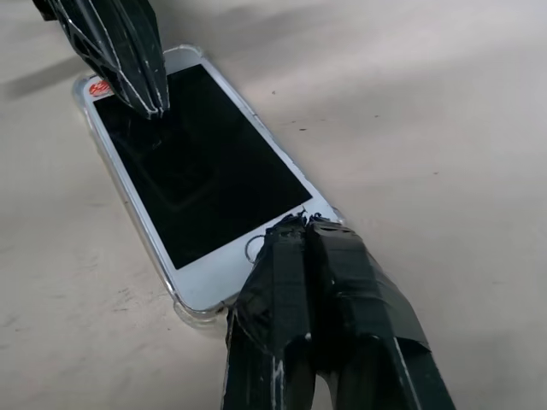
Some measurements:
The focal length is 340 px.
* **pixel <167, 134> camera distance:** 13 centimeters
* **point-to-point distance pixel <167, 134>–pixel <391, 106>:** 9 centimeters
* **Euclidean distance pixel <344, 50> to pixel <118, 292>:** 13 centimeters
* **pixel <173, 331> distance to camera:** 9 centimeters
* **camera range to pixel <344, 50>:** 15 centimeters
